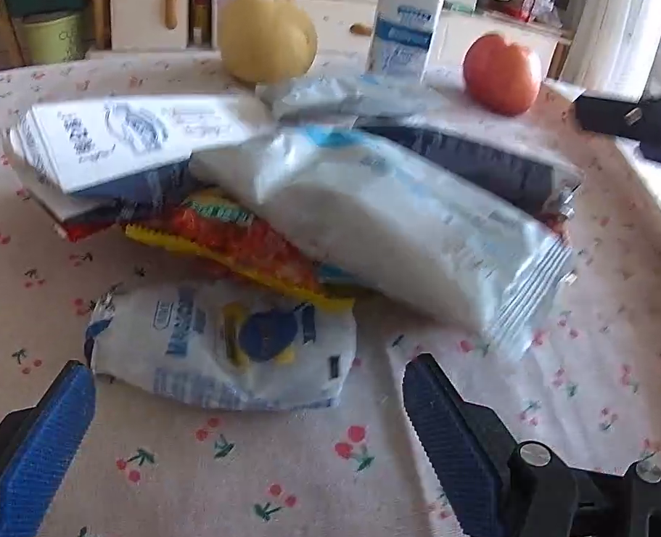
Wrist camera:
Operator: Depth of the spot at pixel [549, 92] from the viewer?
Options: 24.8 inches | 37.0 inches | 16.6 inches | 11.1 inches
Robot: 16.6 inches
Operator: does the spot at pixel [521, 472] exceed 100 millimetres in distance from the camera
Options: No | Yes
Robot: No
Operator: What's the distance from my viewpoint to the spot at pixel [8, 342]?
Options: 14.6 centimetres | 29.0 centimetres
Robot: 14.6 centimetres
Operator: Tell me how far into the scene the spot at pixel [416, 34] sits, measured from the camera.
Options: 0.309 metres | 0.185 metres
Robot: 0.309 metres
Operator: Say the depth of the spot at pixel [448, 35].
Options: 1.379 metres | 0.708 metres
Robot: 1.379 metres
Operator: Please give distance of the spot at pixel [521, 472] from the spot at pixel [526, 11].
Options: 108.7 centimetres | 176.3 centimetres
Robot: 176.3 centimetres
